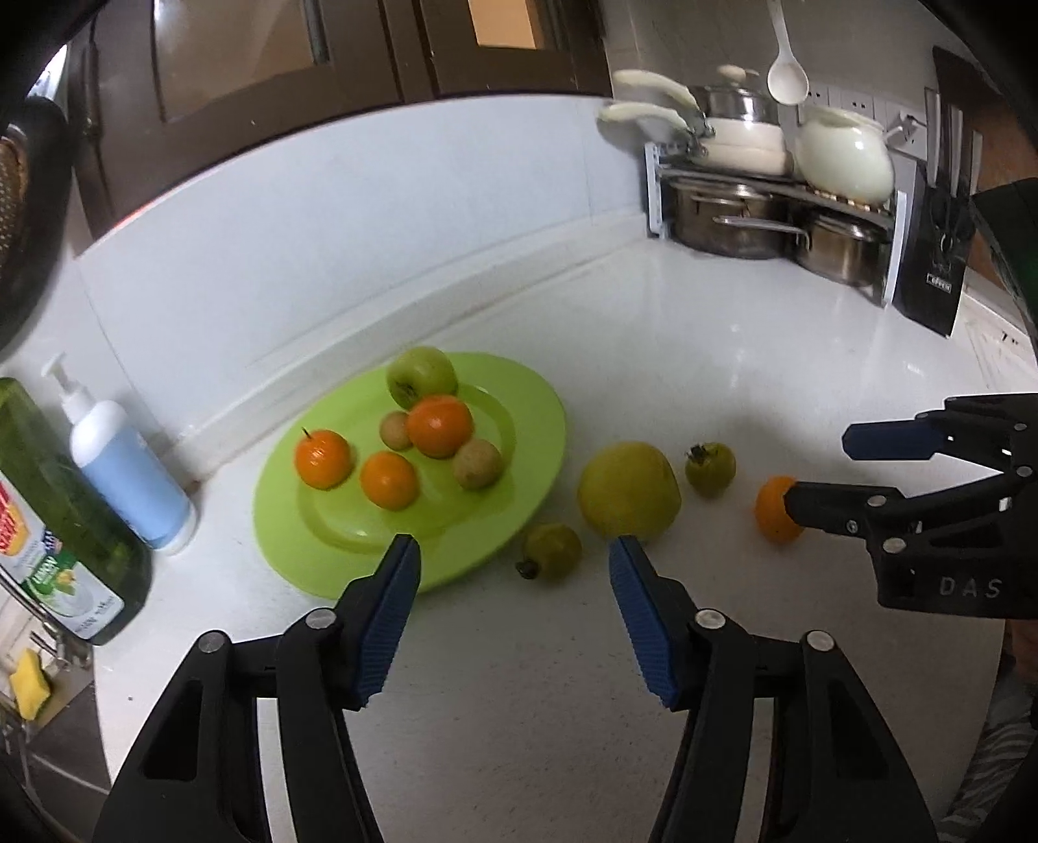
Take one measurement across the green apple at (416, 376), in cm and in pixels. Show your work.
True size: about 4.9 cm
Edge pixels: (387, 386), (453, 366)
Size in pixels = sqrt((453 - 387)^2 + (386 - 366)^2) = 69 px
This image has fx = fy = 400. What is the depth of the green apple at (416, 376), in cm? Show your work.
Depth = focal length * true size / size in pixels = 400 * 4.9 / 69 = 28.4 cm
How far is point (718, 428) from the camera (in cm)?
24.3
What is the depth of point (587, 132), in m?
0.425
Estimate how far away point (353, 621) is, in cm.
7.5
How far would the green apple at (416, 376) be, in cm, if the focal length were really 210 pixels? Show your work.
Depth = focal length * true size / size in pixels = 210 * 4.9 / 69 = 14.9 cm
